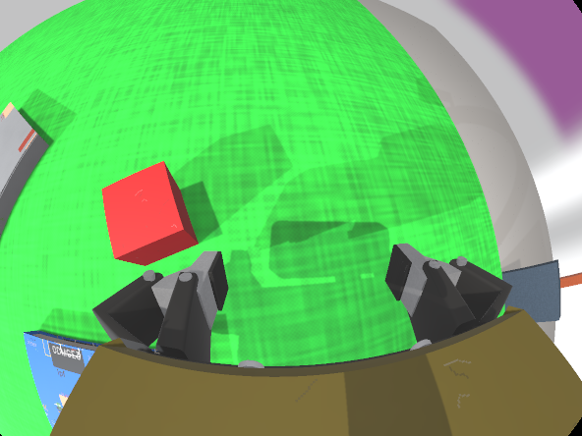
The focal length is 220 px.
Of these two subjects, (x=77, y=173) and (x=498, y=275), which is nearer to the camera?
(x=77, y=173)

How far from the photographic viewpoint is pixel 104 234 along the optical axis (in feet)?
0.329

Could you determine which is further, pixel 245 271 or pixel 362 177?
pixel 362 177

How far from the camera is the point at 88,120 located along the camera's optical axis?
115 mm

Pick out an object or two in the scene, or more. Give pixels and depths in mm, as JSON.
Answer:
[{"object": "cube", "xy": [146, 216], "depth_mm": 79}]

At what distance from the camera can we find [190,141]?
12.9cm

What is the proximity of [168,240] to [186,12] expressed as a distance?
0.304 meters

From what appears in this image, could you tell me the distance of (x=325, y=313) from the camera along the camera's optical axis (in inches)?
4.62

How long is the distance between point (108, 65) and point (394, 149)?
0.288 m

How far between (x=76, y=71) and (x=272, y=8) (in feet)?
0.861

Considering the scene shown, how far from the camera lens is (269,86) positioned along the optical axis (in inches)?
6.17

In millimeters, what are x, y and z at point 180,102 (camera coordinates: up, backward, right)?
(85, -136, -81)

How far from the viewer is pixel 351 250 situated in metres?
0.131

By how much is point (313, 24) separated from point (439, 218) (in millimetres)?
273

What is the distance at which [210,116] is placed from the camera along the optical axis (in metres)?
0.137

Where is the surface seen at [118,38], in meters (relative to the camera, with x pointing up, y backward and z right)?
(0.214, -0.146, -0.204)

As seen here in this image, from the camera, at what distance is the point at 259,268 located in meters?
0.117
